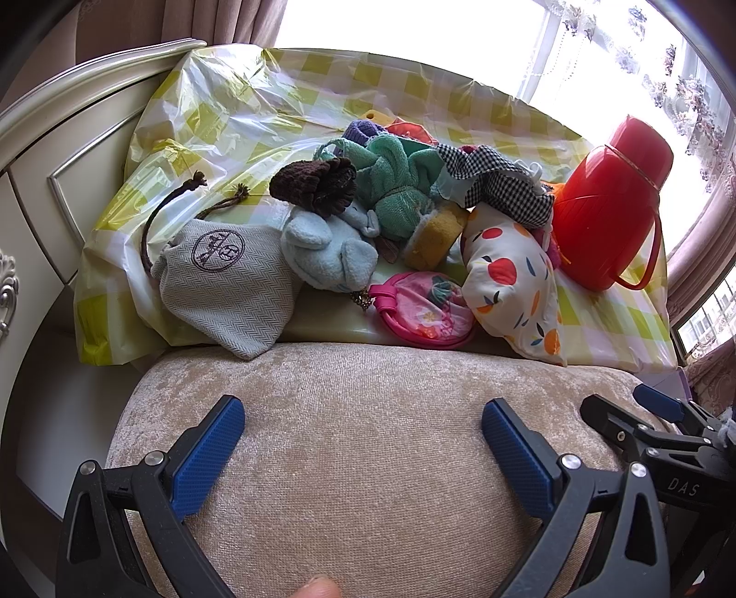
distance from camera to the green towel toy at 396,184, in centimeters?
21.8 centimeters
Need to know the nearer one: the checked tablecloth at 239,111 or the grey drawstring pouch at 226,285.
the grey drawstring pouch
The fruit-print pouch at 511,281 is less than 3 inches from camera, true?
no
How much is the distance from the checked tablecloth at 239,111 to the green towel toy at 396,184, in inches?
12.2 inches
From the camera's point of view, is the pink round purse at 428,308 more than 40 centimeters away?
no
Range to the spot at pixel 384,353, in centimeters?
15.1 centimeters
